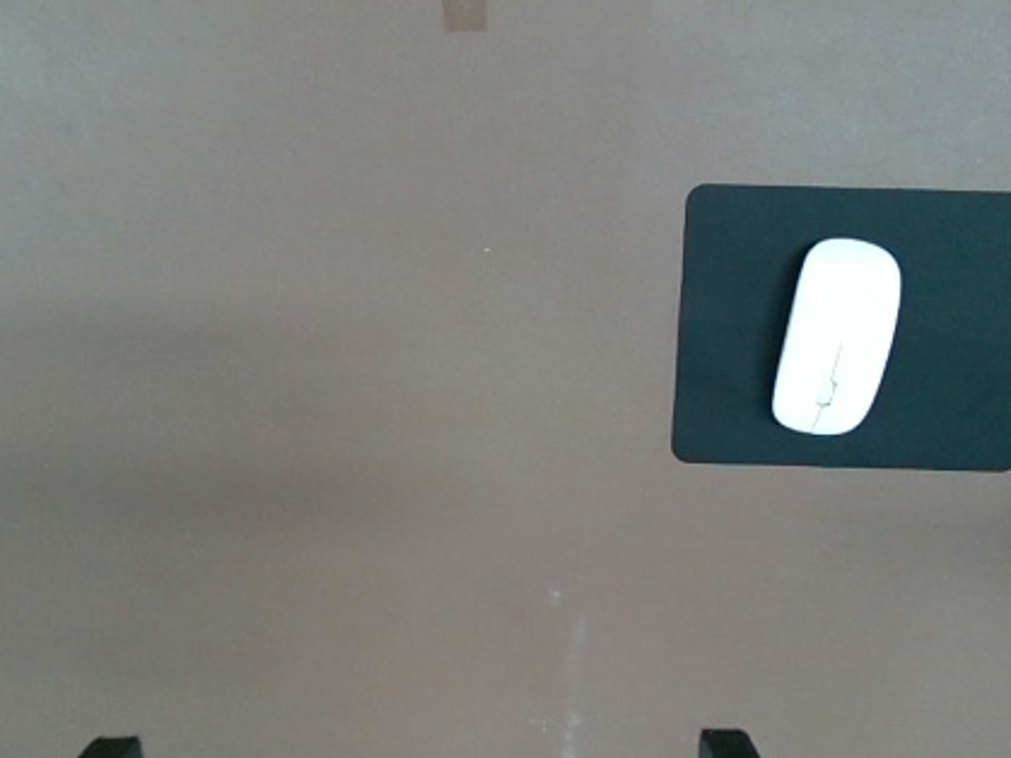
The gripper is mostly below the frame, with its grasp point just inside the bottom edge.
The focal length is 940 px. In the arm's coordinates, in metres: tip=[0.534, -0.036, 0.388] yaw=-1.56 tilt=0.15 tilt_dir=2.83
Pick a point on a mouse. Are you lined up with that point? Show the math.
Mouse: pixel (840, 336)
Going straight down, the gripper lands at: (499, 347)
Error right in the picture ≈ 0.191 m
Error up in the picture ≈ 0.007 m
Picture right, in the arm's axes = (cos(yaw), sin(yaw)) = (cos(-1.56), sin(-1.56)) = (0.011, -1.000)
Picture up, in the arm's axes = (-sin(yaw), cos(yaw)) = (1.000, 0.011)
Move = error right × picture right + error up × picture up = 0.191 × (0.011, -1.000) + 0.007 × (1.000, 0.011) = (0.009, -0.191) m
Goal = tip + move = (0.534, -0.036) + (0.009, -0.191) = (0.543, -0.227) m
Length of the move = √(0.009² + (-0.191)²) = 0.191 m
Lined up (within 0.02 m)? 0.191 ≥ 0.02, so no
